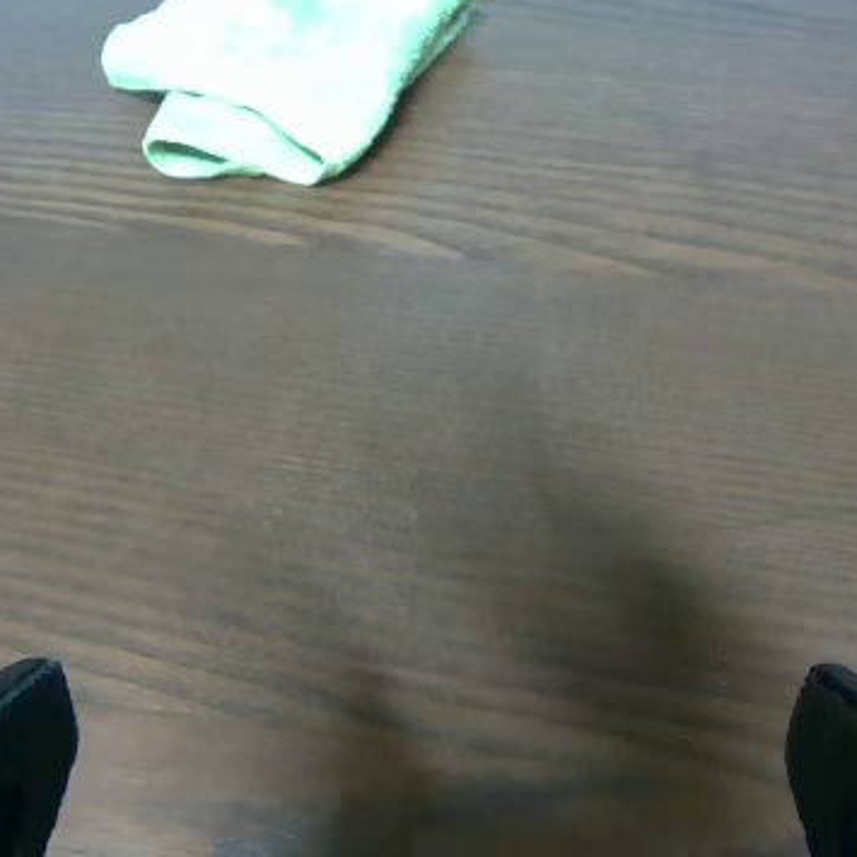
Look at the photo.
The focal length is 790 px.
Operator: Aligning with the cloth at pixel <281, 63>. Lateral correction? Vertical correction?
Robot: left by 6.0 cm / up by 6.4 cm
Operator: Measured only along the gripper's pointing direction, how far away from the fingertips is the cloth at pixel <281, 63>?
Robot: 29.4 cm
